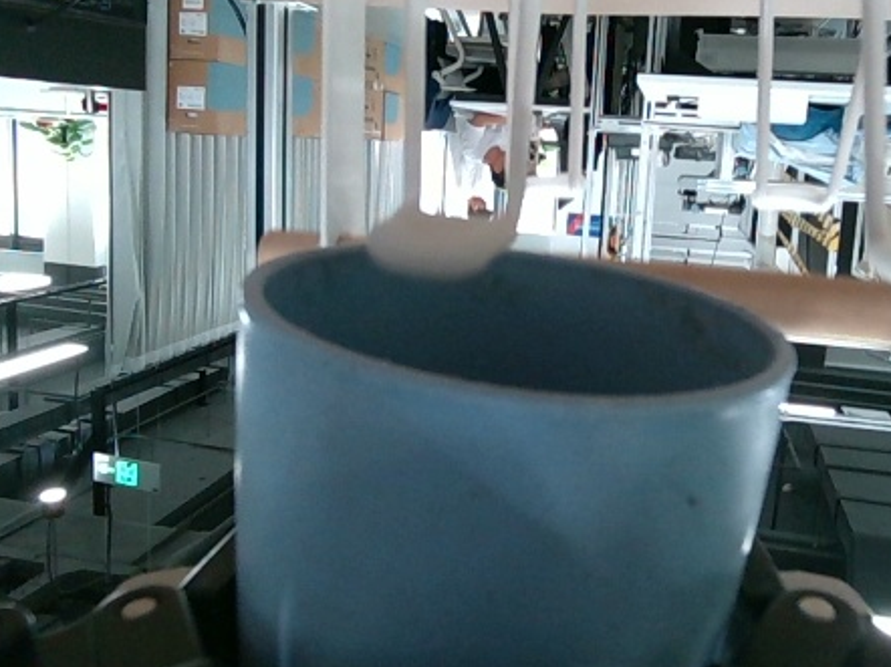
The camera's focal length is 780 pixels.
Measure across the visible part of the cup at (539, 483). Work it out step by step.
Real size ≈ 6.5 cm
Edges: (236, 483), (765, 483)
Size in pixels = 765 - 236 = 529 px
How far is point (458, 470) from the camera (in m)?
0.078
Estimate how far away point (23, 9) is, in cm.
67.8
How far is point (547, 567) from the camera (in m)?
0.081
